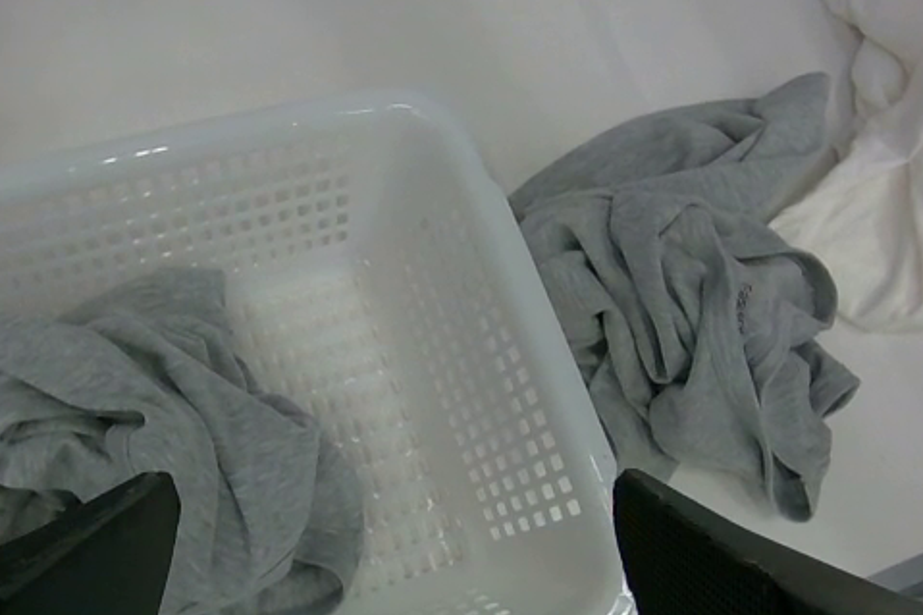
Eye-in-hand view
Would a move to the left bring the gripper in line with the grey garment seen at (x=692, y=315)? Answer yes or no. no
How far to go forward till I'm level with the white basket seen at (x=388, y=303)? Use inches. approx. 8.9 in
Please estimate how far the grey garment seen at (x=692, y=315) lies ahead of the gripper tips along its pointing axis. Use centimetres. approx. 18.8 cm
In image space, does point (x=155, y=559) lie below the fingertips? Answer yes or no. yes
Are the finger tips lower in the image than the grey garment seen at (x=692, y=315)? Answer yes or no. yes
